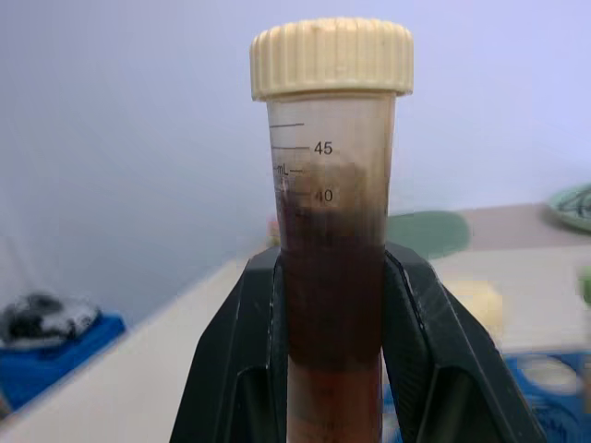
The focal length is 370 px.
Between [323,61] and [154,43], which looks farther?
[154,43]

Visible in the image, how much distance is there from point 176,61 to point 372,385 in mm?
834

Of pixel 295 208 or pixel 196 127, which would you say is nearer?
pixel 295 208

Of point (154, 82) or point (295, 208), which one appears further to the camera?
point (154, 82)

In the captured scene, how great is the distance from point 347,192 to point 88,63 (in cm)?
97.9

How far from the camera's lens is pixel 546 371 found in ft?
0.806

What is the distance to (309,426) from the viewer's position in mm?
90

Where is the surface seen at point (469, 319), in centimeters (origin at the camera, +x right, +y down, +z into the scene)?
(3.0, 1.7, 6.3)

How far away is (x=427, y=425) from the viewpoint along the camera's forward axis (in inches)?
2.45

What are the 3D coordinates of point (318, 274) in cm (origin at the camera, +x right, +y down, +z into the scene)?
(0.5, 1.1, 7.7)

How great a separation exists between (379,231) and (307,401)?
45 millimetres

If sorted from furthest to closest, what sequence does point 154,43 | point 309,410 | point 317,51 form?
1. point 154,43
2. point 309,410
3. point 317,51

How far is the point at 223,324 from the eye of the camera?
0.065 m

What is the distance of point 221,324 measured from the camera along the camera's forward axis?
0.214 ft

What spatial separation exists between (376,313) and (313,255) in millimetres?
21

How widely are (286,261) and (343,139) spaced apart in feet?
0.096

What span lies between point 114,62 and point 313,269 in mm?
926

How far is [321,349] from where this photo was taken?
82 mm

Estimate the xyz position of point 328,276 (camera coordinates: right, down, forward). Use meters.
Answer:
(0.007, 0.011, 0.076)

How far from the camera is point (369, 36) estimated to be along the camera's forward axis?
2.48 inches

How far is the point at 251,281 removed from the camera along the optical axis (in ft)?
0.243

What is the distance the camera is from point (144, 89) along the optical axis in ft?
2.675

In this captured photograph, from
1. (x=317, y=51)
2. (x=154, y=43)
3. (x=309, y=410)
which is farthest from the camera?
(x=154, y=43)
